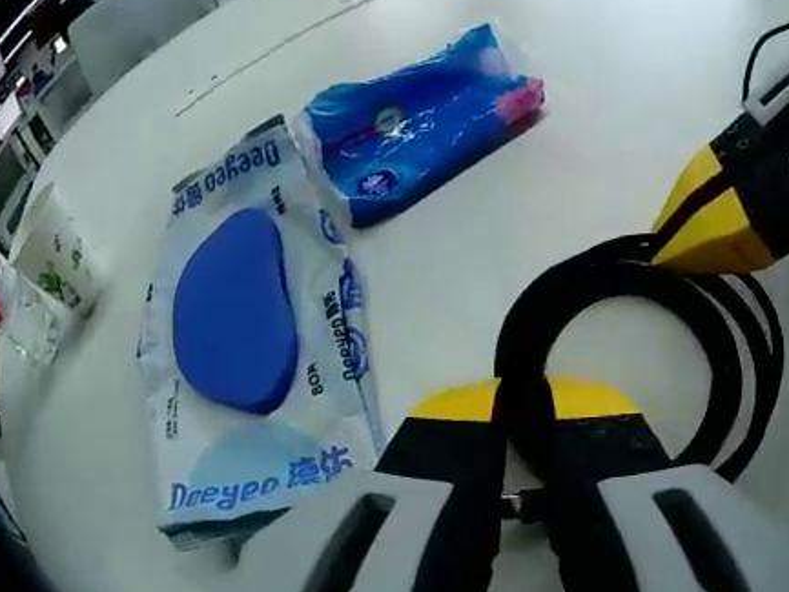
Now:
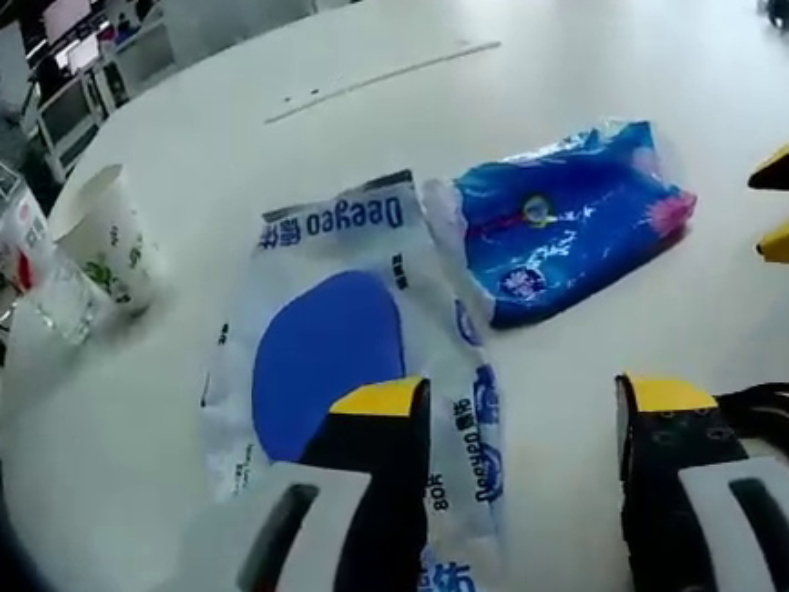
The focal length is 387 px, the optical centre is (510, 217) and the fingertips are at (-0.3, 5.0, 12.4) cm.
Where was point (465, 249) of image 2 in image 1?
[324, 164]
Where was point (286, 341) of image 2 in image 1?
[197, 283]
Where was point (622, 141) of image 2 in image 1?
[466, 46]
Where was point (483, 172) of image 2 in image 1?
[333, 94]
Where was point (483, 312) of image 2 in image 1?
[343, 213]
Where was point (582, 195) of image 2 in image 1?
[433, 100]
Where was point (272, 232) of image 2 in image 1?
[180, 199]
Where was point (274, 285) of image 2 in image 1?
[184, 241]
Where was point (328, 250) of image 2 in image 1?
[223, 199]
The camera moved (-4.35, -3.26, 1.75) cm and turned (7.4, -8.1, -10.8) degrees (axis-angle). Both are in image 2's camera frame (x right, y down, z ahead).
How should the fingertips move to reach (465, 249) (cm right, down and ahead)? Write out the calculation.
Match in image 1: (324, 164)
Lens distortion: too large to triangulate
Depth by eye ~ 17.7 cm
Right of the camera = (x - centre x) * depth / focal length = (465 - 510) * 17.7 / 387 = -2.1 cm
Down from the camera = (y - centre y) * depth / focal length = (249 - 217) * 17.7 / 387 = 1.5 cm
Offset = (right, down, depth) - fingertips = (-2.1, 1.5, 17.7) - (-0.3, 5.0, 12.4) = (-1.8, -3.5, 5.3) cm
Between the fingers? no
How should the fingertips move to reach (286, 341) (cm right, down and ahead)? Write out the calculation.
Match in image 1: (197, 283)
Lens distortion: too large to triangulate
Depth by eye ~ 14.8 cm
Right of the camera ~ -10.2 cm
Down from the camera ~ 5.6 cm
Offset = (right, down, depth) - fingertips = (-10.2, 5.6, 14.8) - (-0.3, 5.0, 12.4) = (-9.9, 0.6, 2.4) cm
Between the fingers? no
